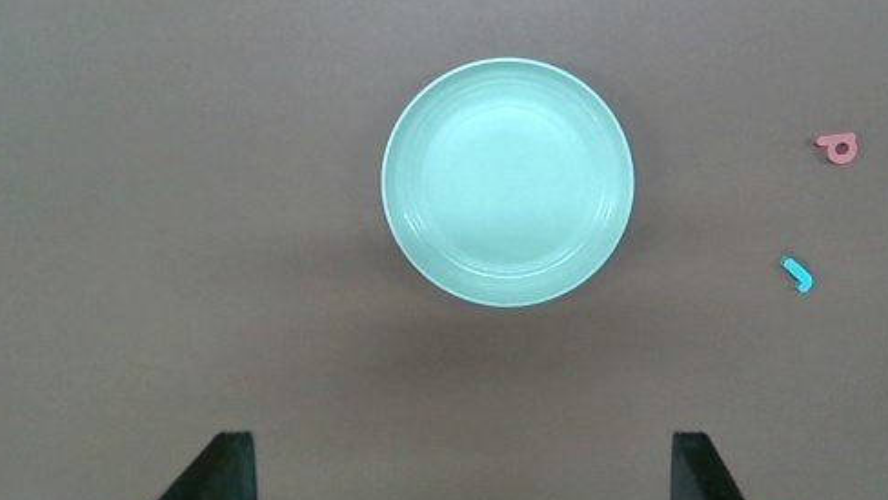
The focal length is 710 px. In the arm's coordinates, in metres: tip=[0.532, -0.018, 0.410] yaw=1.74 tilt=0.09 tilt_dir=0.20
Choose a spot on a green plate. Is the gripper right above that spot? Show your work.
Green plate: at (506, 162)
Where the gripper would land: (495, 167)
Offset right in the picture ≈ 0.010 m
Offset up in the picture ≈ 0.003 m
Picture right, in the arm's axes = (cos(yaw), sin(yaw)) = (cos(1.74), sin(1.74)) = (-0.168, 0.986)
Picture up, in the arm's axes = (-sin(yaw), cos(yaw)) = (-0.986, -0.168)
Move = offset right × picture right + offset up × picture up = 0.010 × (-0.168, 0.986) + 0.003 × (-0.986, -0.168) = (-0.005, 0.009) m
Target = tip + move = (0.532, -0.018) + (-0.005, 0.009) = (0.527, -0.009) m
Length of the move = √((-0.005)² + 0.009²) = 0.010 m
Lined up (within 0.02 m)? 0.010 < 0.02, so yes
